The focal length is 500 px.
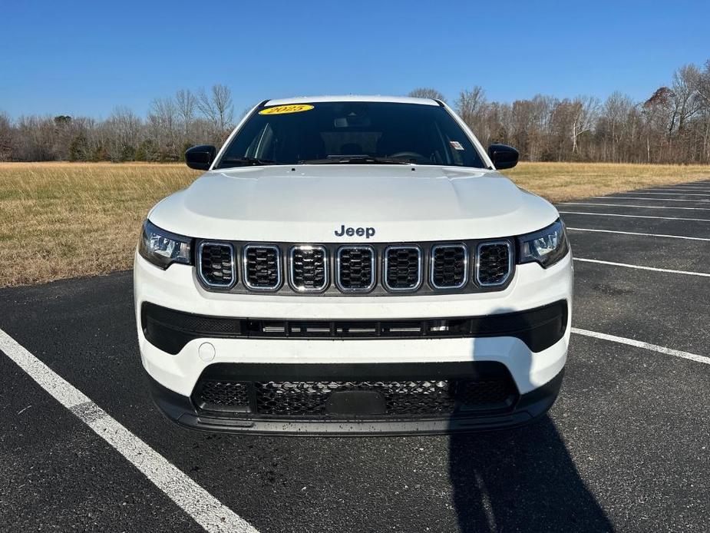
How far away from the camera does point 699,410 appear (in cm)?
284

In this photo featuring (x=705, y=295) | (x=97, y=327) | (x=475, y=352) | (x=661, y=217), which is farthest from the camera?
(x=661, y=217)

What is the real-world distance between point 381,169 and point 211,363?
1.46 metres

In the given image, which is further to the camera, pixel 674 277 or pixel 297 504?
pixel 674 277

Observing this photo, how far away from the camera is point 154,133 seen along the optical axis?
7775cm

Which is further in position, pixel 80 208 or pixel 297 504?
pixel 80 208

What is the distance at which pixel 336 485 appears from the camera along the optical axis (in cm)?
220

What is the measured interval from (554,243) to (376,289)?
84 centimetres

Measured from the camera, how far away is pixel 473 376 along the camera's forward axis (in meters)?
1.94

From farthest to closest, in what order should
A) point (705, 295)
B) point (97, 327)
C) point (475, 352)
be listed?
1. point (705, 295)
2. point (97, 327)
3. point (475, 352)

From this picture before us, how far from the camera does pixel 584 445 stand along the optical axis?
8.18 ft

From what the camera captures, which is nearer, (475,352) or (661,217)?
(475,352)

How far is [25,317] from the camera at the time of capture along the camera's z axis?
447 cm

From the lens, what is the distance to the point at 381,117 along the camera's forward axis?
366cm

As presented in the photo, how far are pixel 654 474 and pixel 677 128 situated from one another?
9093 centimetres

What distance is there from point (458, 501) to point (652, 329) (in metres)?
2.91

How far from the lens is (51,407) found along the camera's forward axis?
2.88 metres

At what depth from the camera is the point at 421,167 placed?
2979 mm

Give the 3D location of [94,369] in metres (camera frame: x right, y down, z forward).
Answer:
(-1.77, 0.70, 3.38)

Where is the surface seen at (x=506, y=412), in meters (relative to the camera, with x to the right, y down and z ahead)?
(0.61, 0.59, 2.02)

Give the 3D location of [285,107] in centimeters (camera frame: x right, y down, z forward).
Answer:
(-54, -123, 386)

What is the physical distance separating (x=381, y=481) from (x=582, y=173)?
38.9m

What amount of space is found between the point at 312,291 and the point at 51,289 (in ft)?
15.5
